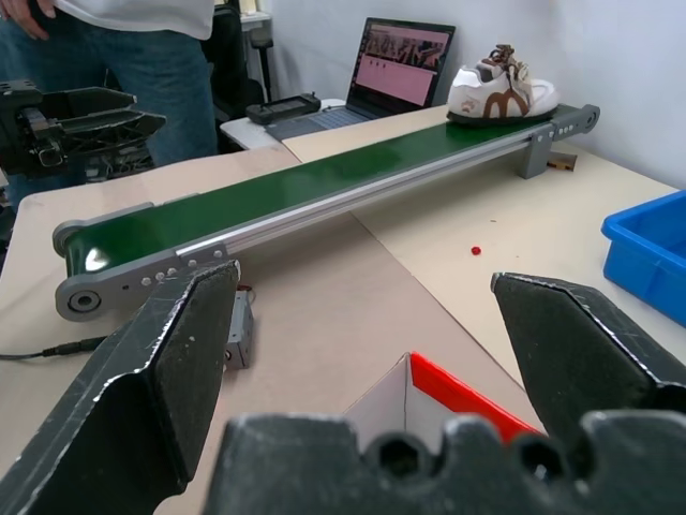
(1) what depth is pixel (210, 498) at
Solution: 4.4 centimeters
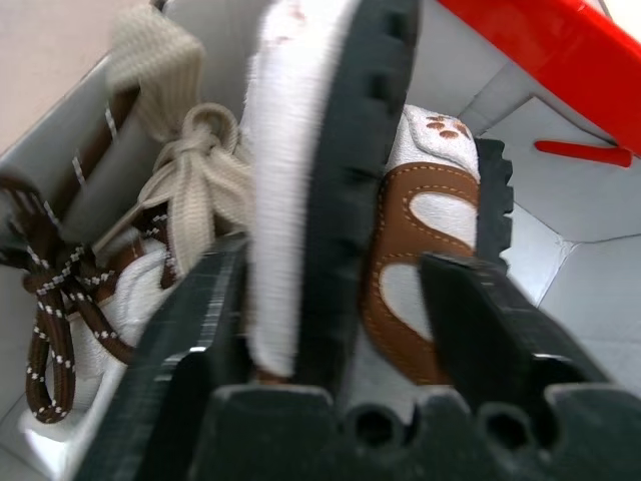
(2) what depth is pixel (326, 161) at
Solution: 7.7 centimeters
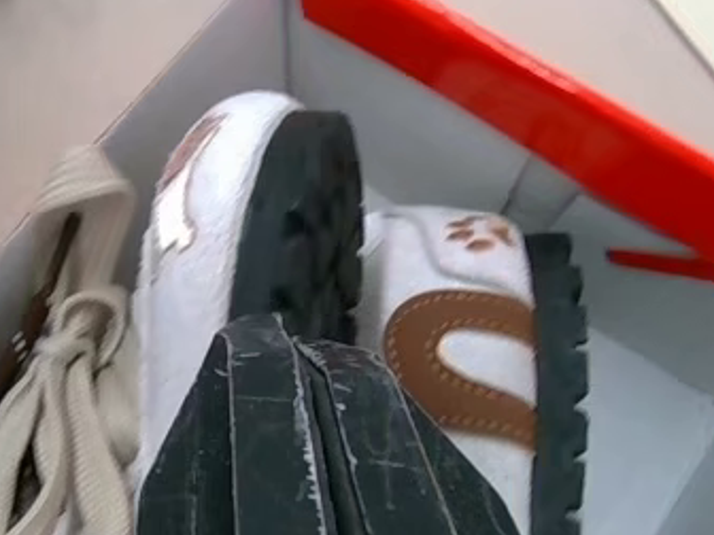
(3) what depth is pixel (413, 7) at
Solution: 17.1 centimeters
